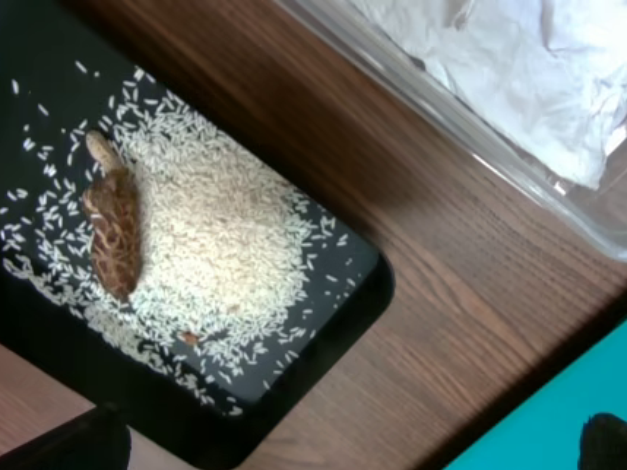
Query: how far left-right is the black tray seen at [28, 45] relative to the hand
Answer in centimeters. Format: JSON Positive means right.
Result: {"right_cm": -17.2}
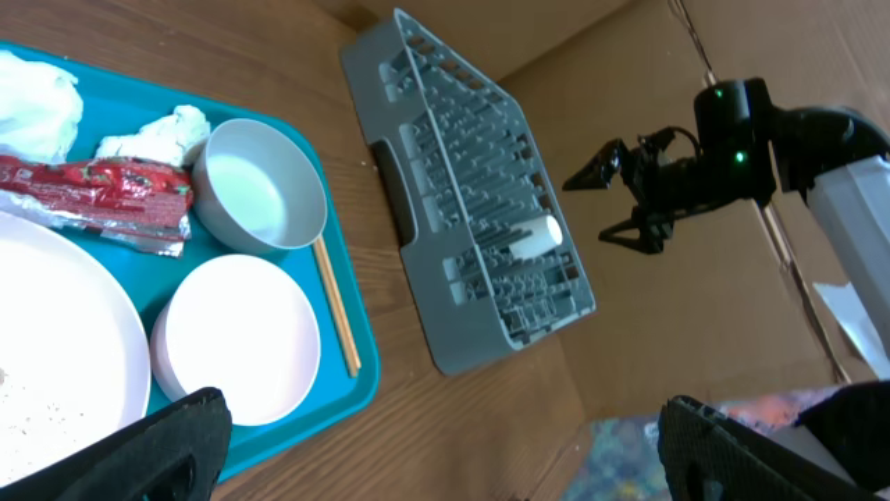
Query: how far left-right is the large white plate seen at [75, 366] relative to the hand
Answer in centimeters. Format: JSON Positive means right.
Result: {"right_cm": -21.4}
